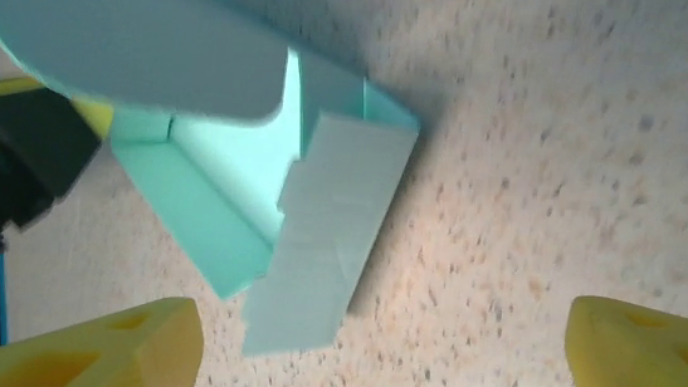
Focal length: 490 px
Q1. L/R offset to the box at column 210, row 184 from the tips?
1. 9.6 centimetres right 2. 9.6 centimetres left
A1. 2

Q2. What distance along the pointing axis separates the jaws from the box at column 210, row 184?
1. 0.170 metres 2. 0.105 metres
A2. 1

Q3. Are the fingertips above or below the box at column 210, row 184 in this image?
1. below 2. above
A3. 1

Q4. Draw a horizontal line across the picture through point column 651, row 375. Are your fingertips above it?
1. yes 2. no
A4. 1

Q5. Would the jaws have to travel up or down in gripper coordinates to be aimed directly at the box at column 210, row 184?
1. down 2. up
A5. 1

